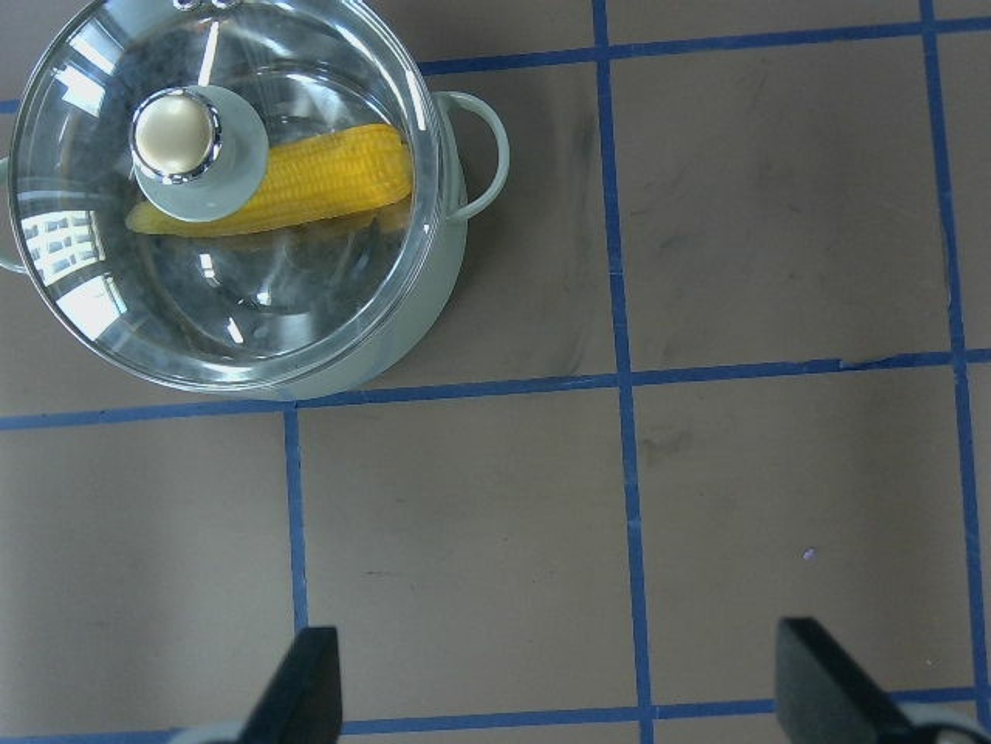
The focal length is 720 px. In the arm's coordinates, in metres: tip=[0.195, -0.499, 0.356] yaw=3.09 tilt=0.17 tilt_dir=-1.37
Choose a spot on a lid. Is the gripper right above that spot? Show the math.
Lid: pixel (160, 101)
Where the gripper would land: (540, 489)
Gap right in the picture ≈ -0.172 m
Gap up in the picture ≈ 0.197 m
Picture right, in the arm's axes = (cos(yaw), sin(yaw)) = (cos(3.09), sin(3.09)) = (-0.999, 0.052)
Picture up, in the arm's axes = (-sin(yaw), cos(yaw)) = (-0.052, -0.999)
Move = gap right × picture right + gap up × picture up = -0.172 × (-0.999, 0.052) + 0.197 × (-0.052, -0.999) = (0.162, -0.206) m
Target = tip + move = (0.195, -0.499) + (0.162, -0.206) = (0.357, -0.705) m
Length of the move = √(0.162² + (-0.206)²) = 0.262 m
Lined up (within 0.02 m)? 0.262 ≥ 0.02, so no
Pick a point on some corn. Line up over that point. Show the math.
Corn: pixel (349, 171)
Where the gripper would land: (540, 489)
Gap right in the picture ≈ -0.110 m
Gap up in the picture ≈ 0.199 m
Picture right, in the arm's axes = (cos(yaw), sin(yaw)) = (cos(3.09), sin(3.09)) = (-0.999, 0.052)
Picture up, in the arm's axes = (-sin(yaw), cos(yaw)) = (-0.052, -0.999)
Move = gap right × picture right + gap up × picture up = -0.110 × (-0.999, 0.052) + 0.199 × (-0.052, -0.999) = (0.100, -0.205) m
Target = tip + move = (0.195, -0.499) + (0.100, -0.205) = (0.295, -0.704) m
Length of the move = √(0.100² + (-0.205)²) = 0.228 m
Lined up to begin with (within 0.02 m)? 0.228 ≥ 0.02, so no
